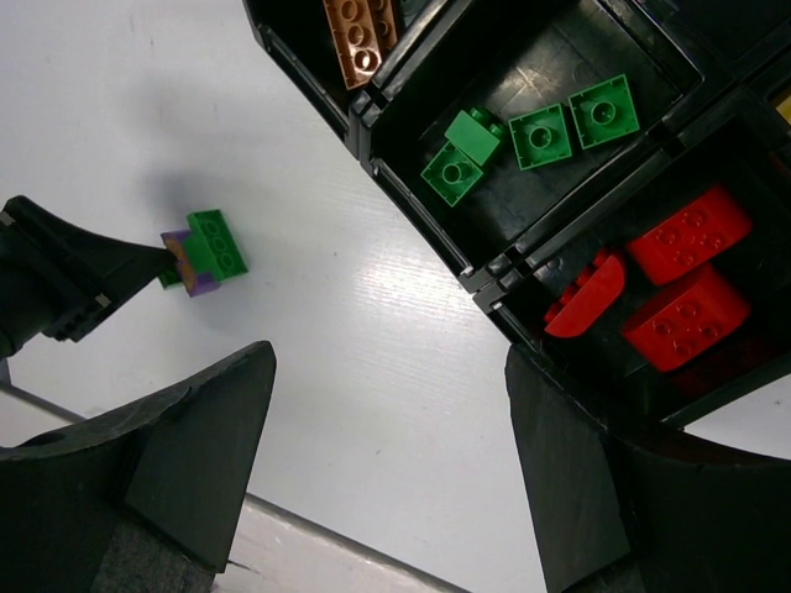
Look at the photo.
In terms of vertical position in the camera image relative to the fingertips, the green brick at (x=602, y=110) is further up.
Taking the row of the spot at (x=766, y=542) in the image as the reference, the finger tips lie above it.
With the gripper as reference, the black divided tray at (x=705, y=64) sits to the right.
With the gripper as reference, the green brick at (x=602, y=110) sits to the right.
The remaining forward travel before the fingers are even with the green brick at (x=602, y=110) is 18 centimeters.
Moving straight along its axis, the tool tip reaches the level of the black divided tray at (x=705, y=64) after 13 centimeters.
